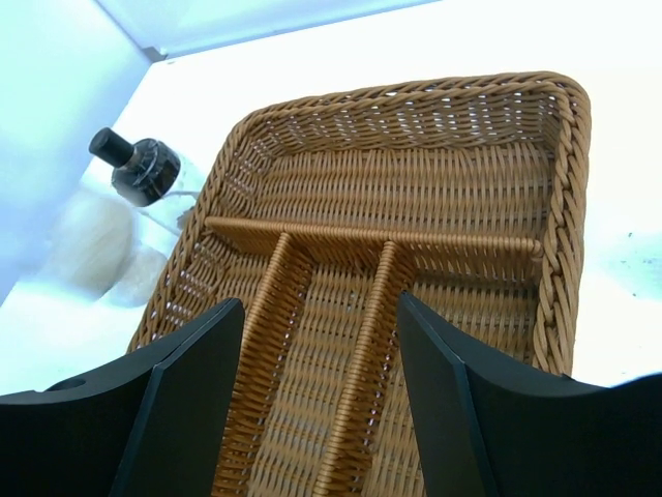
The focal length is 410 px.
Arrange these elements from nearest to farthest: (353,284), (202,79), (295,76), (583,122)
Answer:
(583,122) → (353,284) → (295,76) → (202,79)

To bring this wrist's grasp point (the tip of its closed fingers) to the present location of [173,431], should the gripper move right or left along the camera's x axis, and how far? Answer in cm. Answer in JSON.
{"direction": "left", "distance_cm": 2.9}

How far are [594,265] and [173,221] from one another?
33.3 centimetres

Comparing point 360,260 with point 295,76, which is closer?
point 360,260

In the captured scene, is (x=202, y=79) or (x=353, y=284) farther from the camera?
(x=202, y=79)

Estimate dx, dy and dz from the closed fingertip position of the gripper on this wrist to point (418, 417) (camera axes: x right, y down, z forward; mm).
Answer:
(30, 28, -33)

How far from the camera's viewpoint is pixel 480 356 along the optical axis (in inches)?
3.40

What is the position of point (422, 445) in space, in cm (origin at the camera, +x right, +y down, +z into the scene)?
(2.5, 5.3, 11.1)

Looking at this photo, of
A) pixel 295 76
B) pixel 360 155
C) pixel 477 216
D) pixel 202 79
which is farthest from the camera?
pixel 202 79

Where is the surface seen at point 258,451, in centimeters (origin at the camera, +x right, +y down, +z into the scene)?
(-5.3, 14.0, 28.4)

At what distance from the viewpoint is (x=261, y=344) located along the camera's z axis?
0.285 meters

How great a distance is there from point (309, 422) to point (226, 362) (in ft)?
0.581

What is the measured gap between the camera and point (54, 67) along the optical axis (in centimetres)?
63.4

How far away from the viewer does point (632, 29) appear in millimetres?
317

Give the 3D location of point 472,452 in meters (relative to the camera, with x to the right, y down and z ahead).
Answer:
(0.024, 0.035, 0.070)

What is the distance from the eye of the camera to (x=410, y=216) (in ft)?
1.048

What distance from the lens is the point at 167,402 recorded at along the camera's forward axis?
83mm

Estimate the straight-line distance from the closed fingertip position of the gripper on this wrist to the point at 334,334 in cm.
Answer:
15.9

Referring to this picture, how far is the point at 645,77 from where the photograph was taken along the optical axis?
295 mm

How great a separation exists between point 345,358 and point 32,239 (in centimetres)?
59.9

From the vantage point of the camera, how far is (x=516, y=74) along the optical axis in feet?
0.882

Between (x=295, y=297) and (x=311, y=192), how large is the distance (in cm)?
11.0

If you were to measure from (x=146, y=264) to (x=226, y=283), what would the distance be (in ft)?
0.364

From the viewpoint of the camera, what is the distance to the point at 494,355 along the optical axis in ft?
0.288

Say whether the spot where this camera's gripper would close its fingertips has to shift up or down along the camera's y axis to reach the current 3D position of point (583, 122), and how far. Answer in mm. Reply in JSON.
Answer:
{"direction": "up", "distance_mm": 94}

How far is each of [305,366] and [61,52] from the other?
669 millimetres
